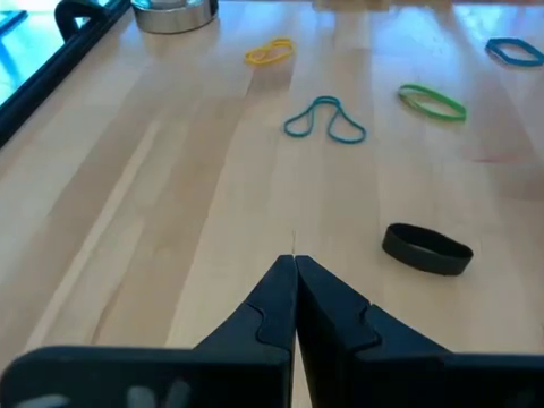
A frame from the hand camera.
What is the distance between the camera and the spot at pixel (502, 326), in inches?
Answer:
The spot at pixel (502, 326) lies at roughly 9.6in from the camera.
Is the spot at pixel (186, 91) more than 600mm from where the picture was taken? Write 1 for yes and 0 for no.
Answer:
0
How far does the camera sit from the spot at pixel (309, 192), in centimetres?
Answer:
The estimated depth of the spot at pixel (309, 192) from the camera is 32.1cm.
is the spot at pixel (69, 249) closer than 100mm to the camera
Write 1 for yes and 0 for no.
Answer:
0
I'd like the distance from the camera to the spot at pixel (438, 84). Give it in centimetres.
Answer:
The camera sees the spot at pixel (438, 84) at a depth of 42.8cm.
